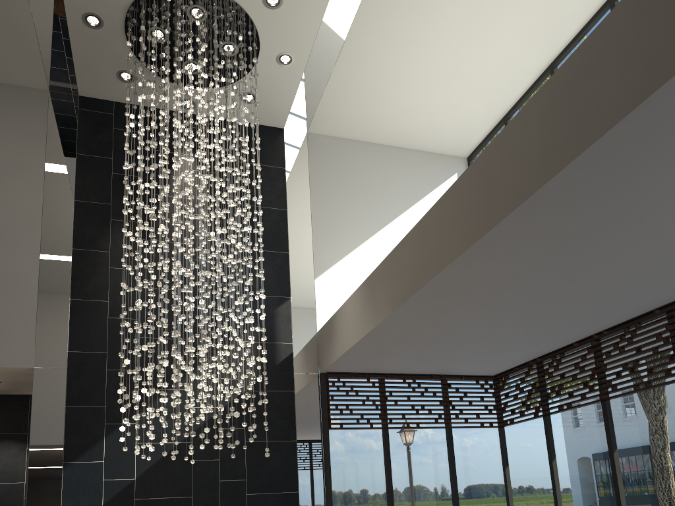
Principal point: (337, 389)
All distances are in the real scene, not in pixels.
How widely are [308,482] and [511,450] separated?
8.30 feet

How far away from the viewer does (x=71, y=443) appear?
18.2ft

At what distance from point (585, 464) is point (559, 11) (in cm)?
449

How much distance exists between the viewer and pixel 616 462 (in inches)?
210

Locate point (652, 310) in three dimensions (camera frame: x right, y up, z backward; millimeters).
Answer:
(2709, 679, -4892)

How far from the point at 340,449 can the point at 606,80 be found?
4570mm

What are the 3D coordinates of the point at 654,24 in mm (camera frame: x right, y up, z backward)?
(1241, 1427, -2222)

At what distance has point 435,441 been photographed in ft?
22.3

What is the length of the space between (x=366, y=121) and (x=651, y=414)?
4733 millimetres

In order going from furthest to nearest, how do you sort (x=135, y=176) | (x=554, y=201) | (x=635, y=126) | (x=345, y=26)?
1. (x=135, y=176)
2. (x=345, y=26)
3. (x=554, y=201)
4. (x=635, y=126)

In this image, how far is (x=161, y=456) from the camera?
579 centimetres

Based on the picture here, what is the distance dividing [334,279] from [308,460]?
2212 mm

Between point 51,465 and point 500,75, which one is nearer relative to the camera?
point 51,465

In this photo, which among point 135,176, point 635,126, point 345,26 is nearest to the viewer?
point 635,126

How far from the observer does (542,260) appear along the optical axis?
3.74m

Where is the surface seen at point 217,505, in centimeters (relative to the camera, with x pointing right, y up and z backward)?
(-124, -119, -586)

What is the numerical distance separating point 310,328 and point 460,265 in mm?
3080

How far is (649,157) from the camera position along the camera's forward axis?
2.65 meters

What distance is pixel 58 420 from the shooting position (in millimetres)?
5561

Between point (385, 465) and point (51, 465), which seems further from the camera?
point (385, 465)

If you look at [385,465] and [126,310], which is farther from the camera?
[385,465]

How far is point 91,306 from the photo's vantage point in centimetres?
589

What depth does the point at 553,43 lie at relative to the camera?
597cm
